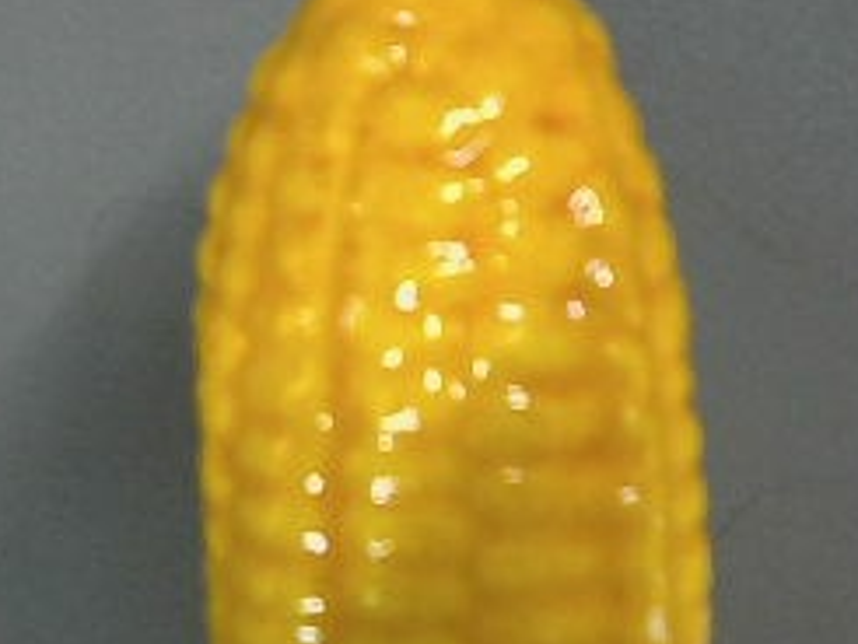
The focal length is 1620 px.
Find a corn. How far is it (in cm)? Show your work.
Pixel: (453, 495)
Endpoints: (204, 442), (697, 428)
Apparent span = sqrt((697 - 204)**2 + (442 - 428)**2) = 493 px
Actual span ~ 4.0 cm
Distance = focal length * actual span / apparent span = 1620 * 4.0 / 493 = 13.1 cm
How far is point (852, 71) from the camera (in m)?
0.187
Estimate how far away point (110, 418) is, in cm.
20.1
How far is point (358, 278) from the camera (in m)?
0.128
